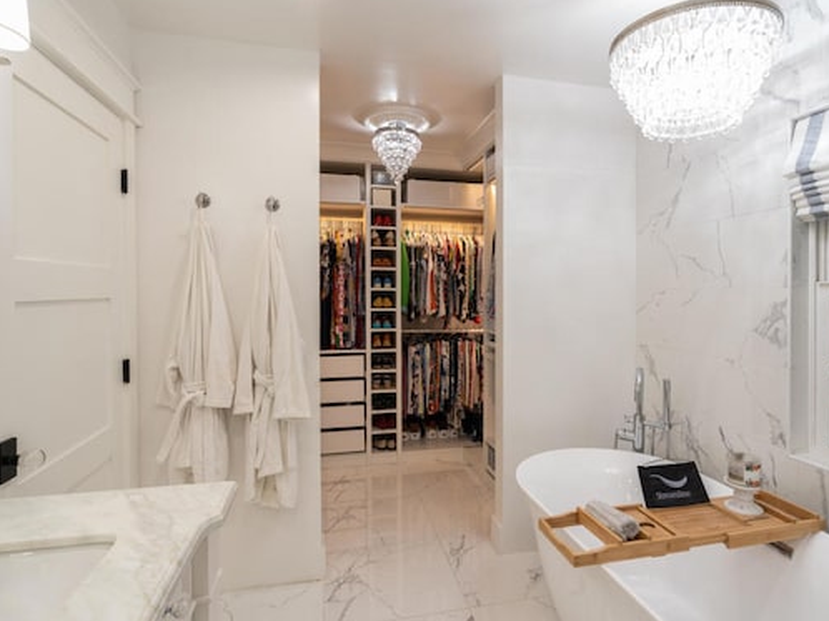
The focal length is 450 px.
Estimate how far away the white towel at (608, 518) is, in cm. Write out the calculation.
Endpoints: (589, 501), (637, 537)
True size ≈ 19.4 cm
Size in the image = √((637 - 589)² + (537 - 501)²) = 60 px
Distance = focal length × true size / size in the image = 450 × 19.4 / 60 = 145.5 cm
